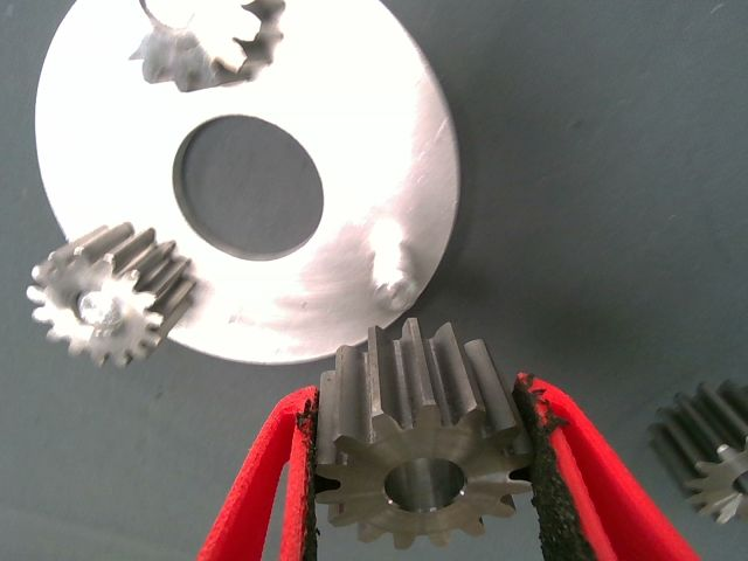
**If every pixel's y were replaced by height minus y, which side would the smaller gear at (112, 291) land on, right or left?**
left

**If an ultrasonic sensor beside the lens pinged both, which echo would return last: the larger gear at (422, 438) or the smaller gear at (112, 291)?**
the smaller gear

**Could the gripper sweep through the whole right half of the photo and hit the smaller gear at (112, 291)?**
no

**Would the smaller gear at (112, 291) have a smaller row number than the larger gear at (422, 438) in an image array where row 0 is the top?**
yes

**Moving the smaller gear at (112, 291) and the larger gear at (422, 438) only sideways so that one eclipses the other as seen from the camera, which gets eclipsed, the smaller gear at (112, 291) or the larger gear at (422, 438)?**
the smaller gear

